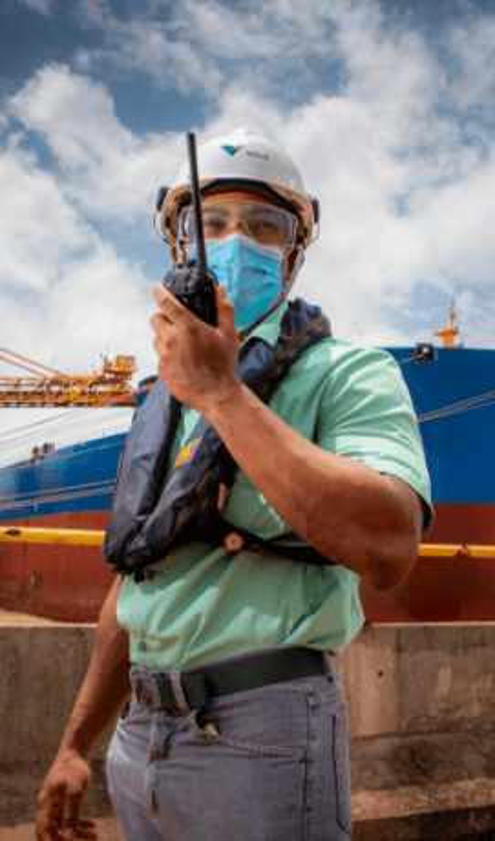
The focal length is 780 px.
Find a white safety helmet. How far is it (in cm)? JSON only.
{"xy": [236, 174], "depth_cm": 132.7}
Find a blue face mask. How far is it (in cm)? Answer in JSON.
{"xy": [245, 275], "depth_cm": 124.6}
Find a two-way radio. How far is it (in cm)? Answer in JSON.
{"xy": [196, 269], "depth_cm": 92.8}
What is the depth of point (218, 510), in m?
1.037
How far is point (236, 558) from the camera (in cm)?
102.7
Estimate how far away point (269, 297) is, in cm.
127.6
